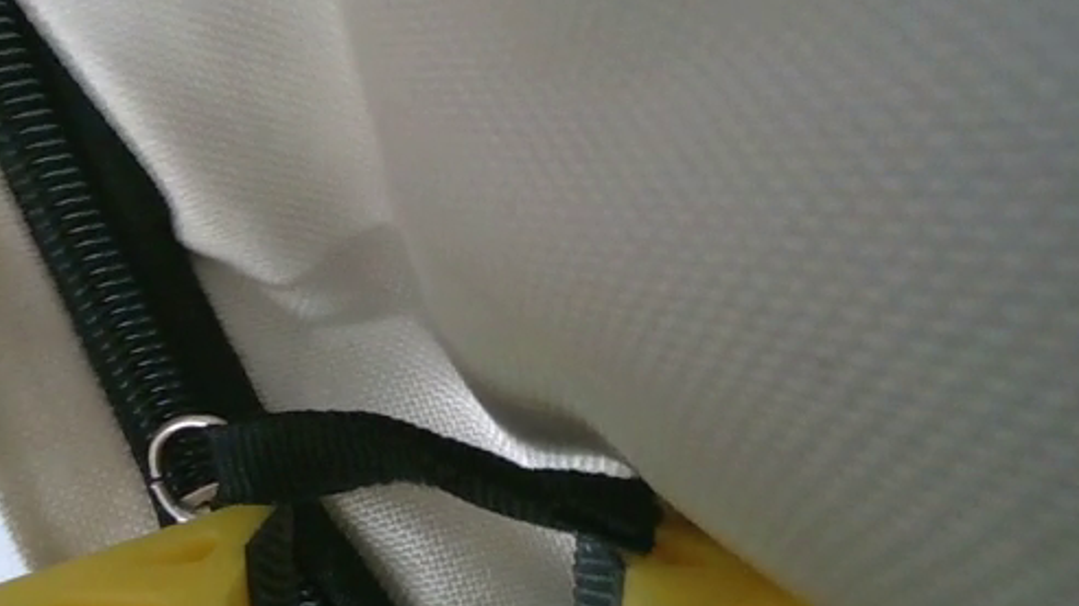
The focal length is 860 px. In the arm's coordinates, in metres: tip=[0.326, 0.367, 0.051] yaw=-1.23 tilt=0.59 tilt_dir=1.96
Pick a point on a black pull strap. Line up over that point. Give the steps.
Black pull strap: pixel (410, 460)
Where the gripper would land: (505, 467)
Error right in the picture ≈ -0.006 m
Error up in the picture ≈ 0.008 m
Picture right, in the arm's axes = (cos(yaw), sin(yaw)) = (cos(-1.23), sin(-1.23)) = (0.334, -0.942)
Picture up, in the arm's axes = (-sin(yaw), cos(yaw)) = (0.942, 0.334)
Move = error right × picture right + error up × picture up = -0.006 × (0.334, -0.942) + 0.008 × (0.942, 0.334) = (0.006, 0.008) m
New position = tip + move = (0.326, 0.367) + (0.006, 0.008) = (0.332, 0.375) m
Length of the move = √(0.006² + 0.008²) = 0.010 m
Lined up to begin with (within 0.02 m)? 0.010 < 0.02, so yes
